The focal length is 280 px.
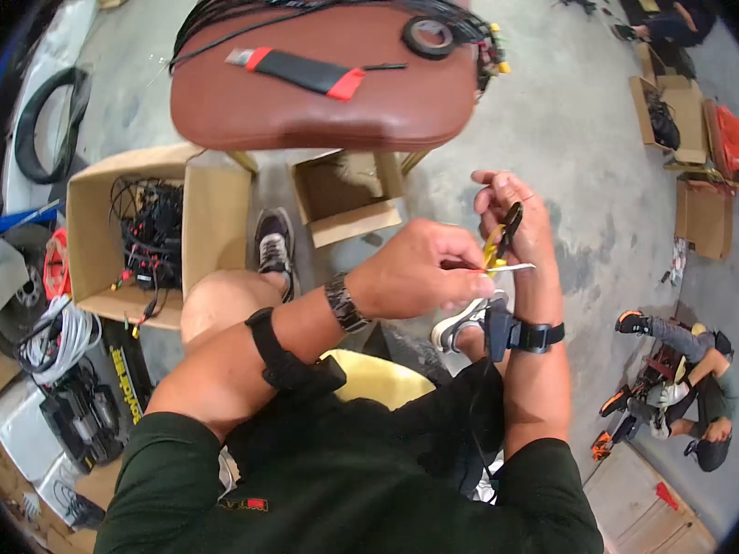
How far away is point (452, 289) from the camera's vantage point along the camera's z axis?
0.217 m

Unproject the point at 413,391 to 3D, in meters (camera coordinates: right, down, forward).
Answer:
(0.089, 0.231, 0.537)

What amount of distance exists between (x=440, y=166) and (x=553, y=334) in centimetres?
58.8

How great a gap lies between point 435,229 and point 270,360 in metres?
0.178

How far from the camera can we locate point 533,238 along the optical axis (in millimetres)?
269

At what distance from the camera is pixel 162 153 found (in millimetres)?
458

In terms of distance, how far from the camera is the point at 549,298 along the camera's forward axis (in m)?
0.283

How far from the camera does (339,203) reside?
678 millimetres

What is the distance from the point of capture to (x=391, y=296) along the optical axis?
21.7cm

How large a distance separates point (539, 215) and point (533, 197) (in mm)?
25

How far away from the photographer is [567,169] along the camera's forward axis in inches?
29.48

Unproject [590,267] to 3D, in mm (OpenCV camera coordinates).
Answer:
(847, -39, 847)

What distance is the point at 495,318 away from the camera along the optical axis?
31.5 centimetres

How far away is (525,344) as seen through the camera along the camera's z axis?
0.303 metres

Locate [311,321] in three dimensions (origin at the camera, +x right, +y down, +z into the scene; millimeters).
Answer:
(-47, 36, 227)
